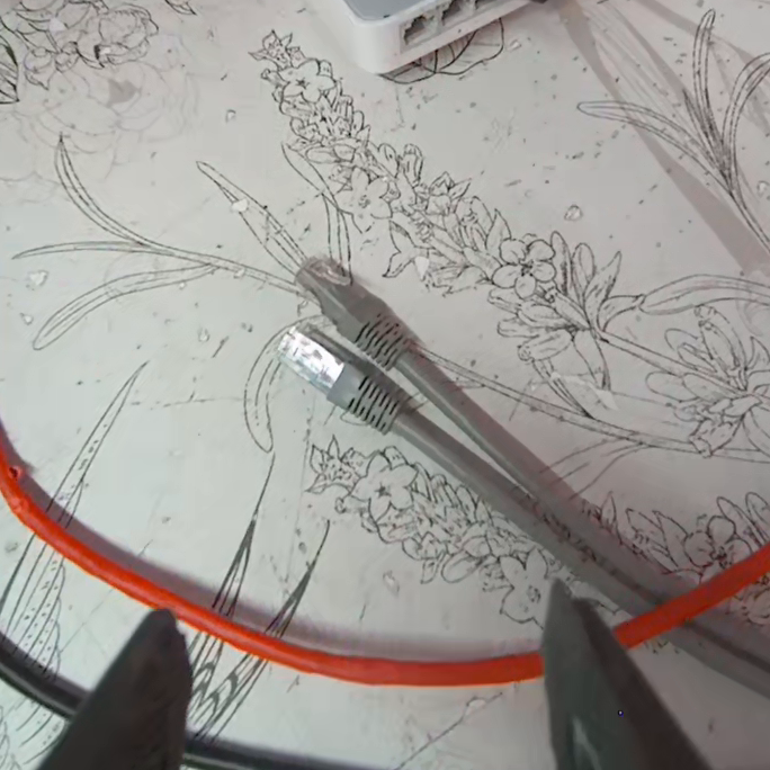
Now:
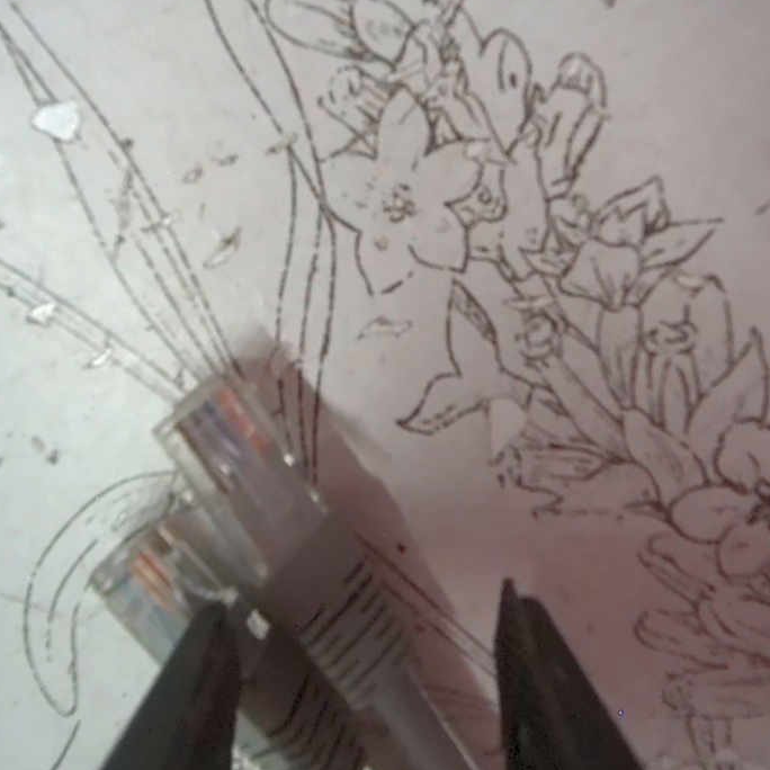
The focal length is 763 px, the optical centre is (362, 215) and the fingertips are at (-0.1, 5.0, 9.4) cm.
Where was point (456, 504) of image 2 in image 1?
[412, 300]
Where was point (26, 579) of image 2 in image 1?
[243, 388]
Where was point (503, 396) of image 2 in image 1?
[418, 255]
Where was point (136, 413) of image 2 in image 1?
[281, 301]
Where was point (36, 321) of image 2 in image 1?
[237, 277]
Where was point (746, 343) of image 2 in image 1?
[495, 214]
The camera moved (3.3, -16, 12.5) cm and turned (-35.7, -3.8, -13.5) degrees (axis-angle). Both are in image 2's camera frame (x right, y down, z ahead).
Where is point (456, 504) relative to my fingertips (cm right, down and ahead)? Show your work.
In image 1: (412, 300)
Lens distortion: small
With the camera's turn undone = (412, 300) rotated by (35.7, 3.8, 13.5) degrees = (513, -191)
Parallax in y = -191 − 504 = -695 px
Pixels from centre = -191 − 215 = -406 px
Depth = (focal length × move down − pixels from centre × move ahead) ÷ parallax = (763 × (-16) − (-406) × 12.5) ÷ (-695) = (-12208 − (-5075)) ÷ (-695) = -7133 ÷ (-695) = 10.3 cm
Right of the camera ≈ 1.3 cm
Down from the camera ≈ 3.6 cm
From the fingertips = (right, down, depth) − fingertips = (1.3, 3.6, 10.3) − (-0.1, 5.0, 9.4) = (1.4, -1.4, 0.9) cm
Is that point where the fingertips would close? maybe
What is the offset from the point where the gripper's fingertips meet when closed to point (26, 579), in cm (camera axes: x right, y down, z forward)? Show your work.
In image 1: (243, 388)
Lens distortion: small
With the camera's turn undone = (243, 388) rotated by (35.7, 3.8, 13.5) degrees = (310, -132)
Parallax in y = -132 − 579 = -711 px
Pixels from centre = -132 − 215 = -347 px
Depth = (focal length × move down − pixels from centre × move ahead) ÷ parallax = (763 × (-16) − (-347) × 12.5) ÷ (-711) = (-12208 − (-4337.5)) ÷ (-711) = -7870.5 ÷ (-711) = 11.1 cm
Right of the camera ≈ -4.9 cm
Down from the camera ≈ 5.0 cm
From the fingertips = (right, down, depth) − fingertips = (-4.9, 5.0, 11.1) − (-0.1, 5.0, 9.4) = (-4.8, 0.0, 1.7) cm
Is that point where the fingertips would close? no
